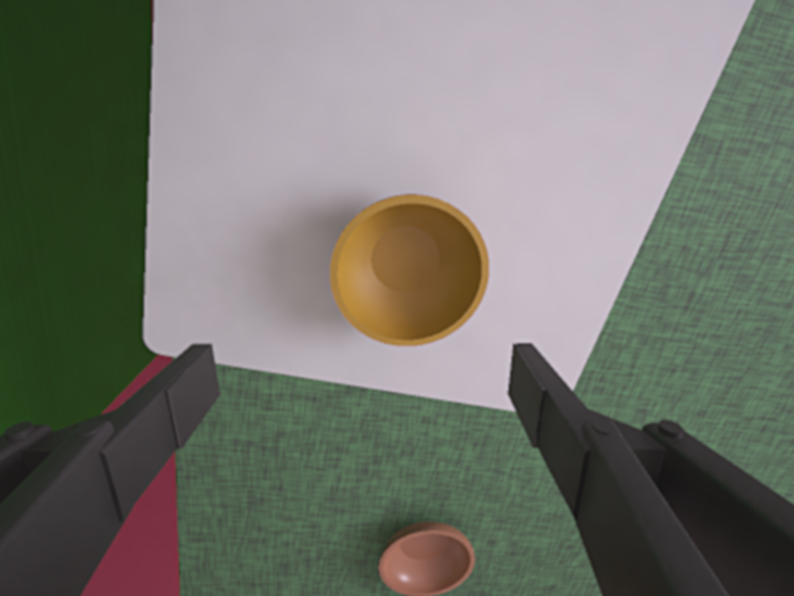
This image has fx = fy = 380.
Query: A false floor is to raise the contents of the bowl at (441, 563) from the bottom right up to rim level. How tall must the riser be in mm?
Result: 20
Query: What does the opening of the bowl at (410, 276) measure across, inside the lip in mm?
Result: 89
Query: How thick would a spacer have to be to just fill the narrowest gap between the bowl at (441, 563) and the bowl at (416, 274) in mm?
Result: 195
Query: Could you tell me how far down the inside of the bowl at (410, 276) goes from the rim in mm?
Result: 33
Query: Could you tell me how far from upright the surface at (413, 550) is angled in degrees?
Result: 89
